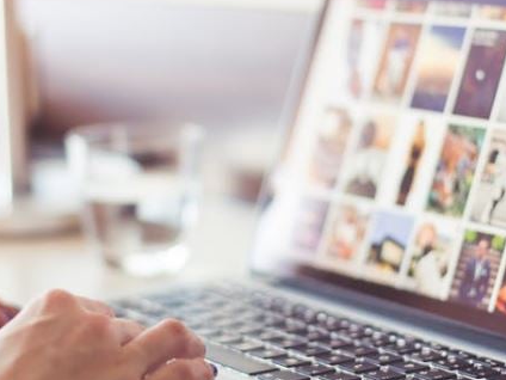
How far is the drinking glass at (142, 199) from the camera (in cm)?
116.2
